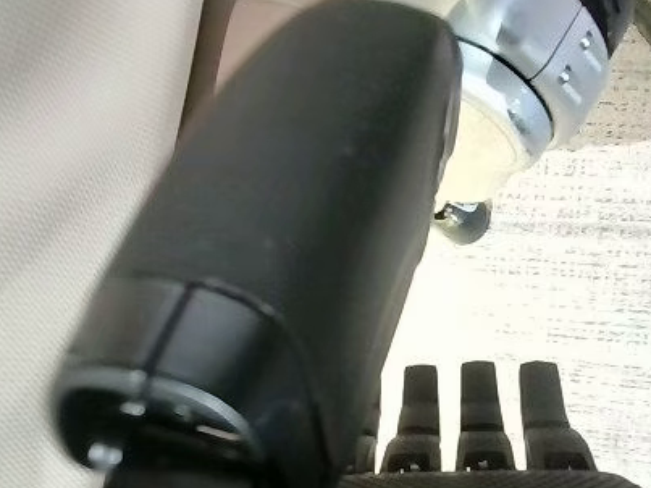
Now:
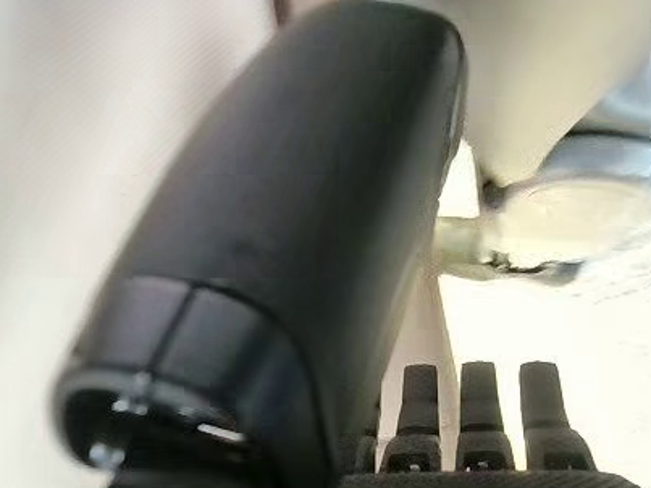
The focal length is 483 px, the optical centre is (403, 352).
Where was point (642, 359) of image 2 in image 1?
[502, 338]
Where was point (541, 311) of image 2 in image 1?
[435, 263]
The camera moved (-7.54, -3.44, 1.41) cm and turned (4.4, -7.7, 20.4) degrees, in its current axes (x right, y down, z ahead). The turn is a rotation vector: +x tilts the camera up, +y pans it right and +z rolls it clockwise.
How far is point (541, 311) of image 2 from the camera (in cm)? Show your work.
In image 1: (435, 263)
Lens distortion: small
With the camera's turn undone = (435, 263) rotated by (-4.4, 7.7, -20.4) degrees = (472, 282)
Shift in x = 472 - 541 = -69 px
Pixels from centre = 472 - 403 = 69 px
Depth = (focal length * move right - pixels from centre * move ahead) / shift = (483 * (-7.54) - 69 * 1.41) / (-69) = (-3641.82 - 97.29) / (-69) = -3739.11 / (-69) = 54.2 cm
